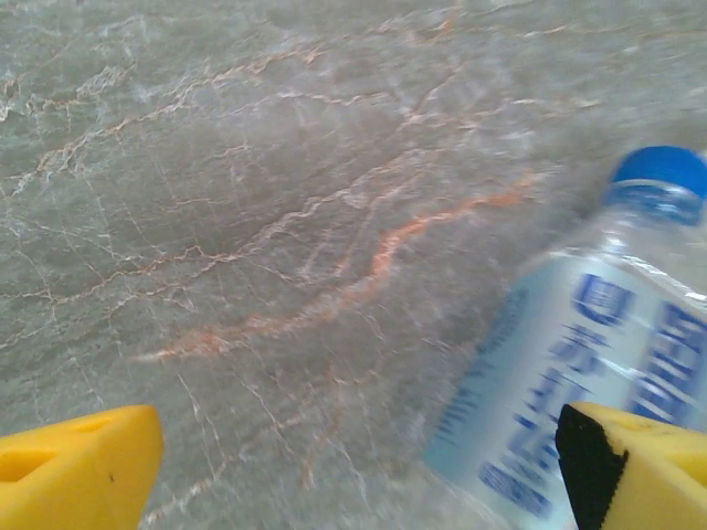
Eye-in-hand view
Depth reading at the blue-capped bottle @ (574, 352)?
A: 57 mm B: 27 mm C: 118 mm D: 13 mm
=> C
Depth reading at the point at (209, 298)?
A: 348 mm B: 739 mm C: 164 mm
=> C
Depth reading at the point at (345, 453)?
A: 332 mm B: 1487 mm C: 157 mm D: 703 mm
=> C
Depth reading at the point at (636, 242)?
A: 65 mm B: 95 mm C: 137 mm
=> C
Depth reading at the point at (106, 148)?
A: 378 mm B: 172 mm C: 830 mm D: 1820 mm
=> B
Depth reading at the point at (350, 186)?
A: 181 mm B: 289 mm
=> A
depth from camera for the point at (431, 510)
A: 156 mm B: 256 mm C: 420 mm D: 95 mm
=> A
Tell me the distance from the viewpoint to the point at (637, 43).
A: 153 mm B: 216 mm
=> B
